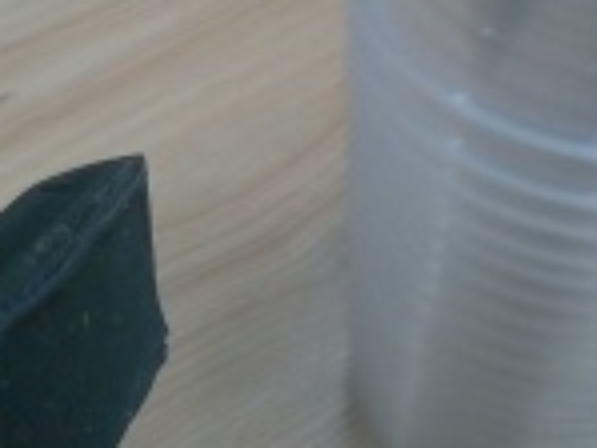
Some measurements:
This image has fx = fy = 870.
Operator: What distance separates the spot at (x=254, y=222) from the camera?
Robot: 21.3 centimetres
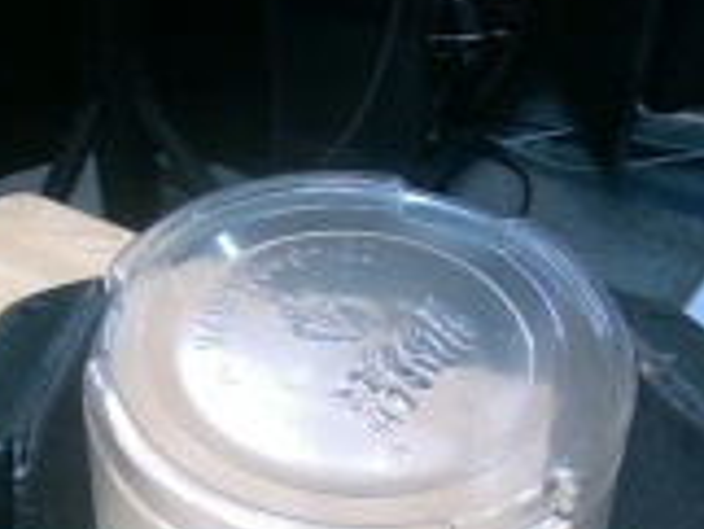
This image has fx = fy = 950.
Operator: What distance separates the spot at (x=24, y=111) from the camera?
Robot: 140.8 centimetres
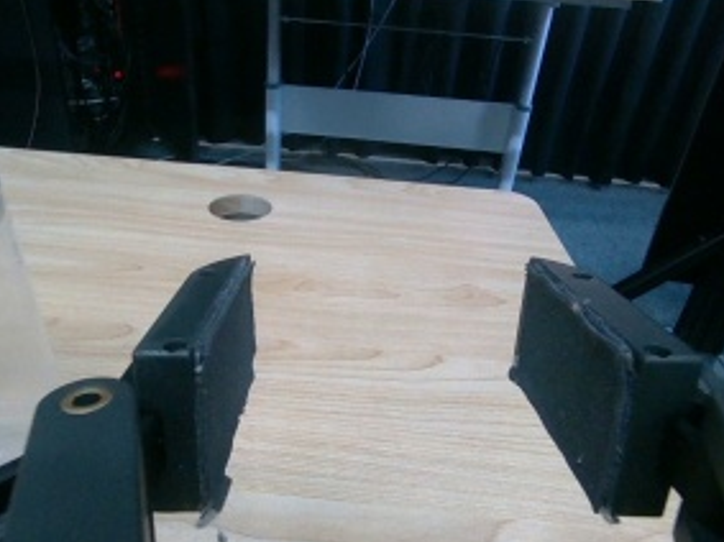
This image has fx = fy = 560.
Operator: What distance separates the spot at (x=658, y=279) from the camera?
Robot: 129.3 centimetres
